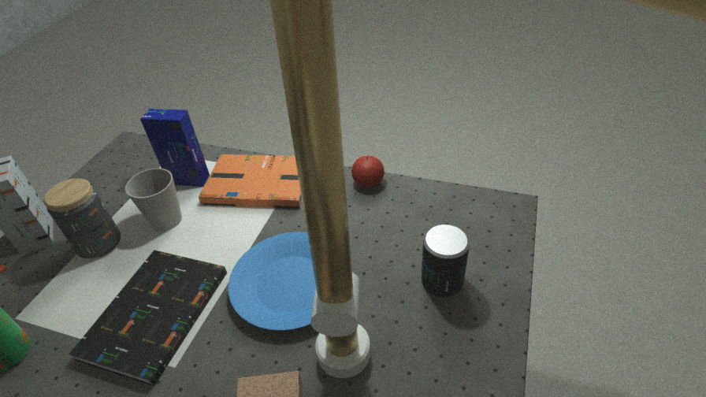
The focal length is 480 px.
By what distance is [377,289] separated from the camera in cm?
84.0

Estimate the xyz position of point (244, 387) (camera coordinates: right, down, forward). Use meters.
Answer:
(-0.154, 0.270, 0.676)

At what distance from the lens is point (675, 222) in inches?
70.71

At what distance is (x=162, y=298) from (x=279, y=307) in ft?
0.68

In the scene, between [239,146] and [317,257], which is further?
[239,146]

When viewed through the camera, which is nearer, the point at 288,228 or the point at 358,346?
the point at 358,346

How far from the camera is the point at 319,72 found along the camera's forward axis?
0.40 metres

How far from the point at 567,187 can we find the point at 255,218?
4.848 ft

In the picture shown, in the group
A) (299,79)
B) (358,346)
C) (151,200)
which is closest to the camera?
(299,79)

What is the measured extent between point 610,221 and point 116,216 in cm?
169.6

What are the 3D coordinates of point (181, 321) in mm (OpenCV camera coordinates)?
(-286, 206, 793)

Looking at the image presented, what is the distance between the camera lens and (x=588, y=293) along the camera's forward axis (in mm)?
1590

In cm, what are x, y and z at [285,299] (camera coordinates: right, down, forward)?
(-11.8, 17.7, 83.1)

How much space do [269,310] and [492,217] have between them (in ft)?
1.54

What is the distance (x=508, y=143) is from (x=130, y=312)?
1847 mm

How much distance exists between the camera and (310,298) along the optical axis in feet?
2.72

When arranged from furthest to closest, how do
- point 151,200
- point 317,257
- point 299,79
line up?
point 151,200
point 317,257
point 299,79

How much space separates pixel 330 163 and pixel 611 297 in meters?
1.46

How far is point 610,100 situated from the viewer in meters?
2.43

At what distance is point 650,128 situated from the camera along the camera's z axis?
7.346 ft

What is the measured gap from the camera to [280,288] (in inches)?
33.45

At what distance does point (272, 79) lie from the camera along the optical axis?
9.288 feet

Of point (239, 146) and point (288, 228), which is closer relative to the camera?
point (288, 228)
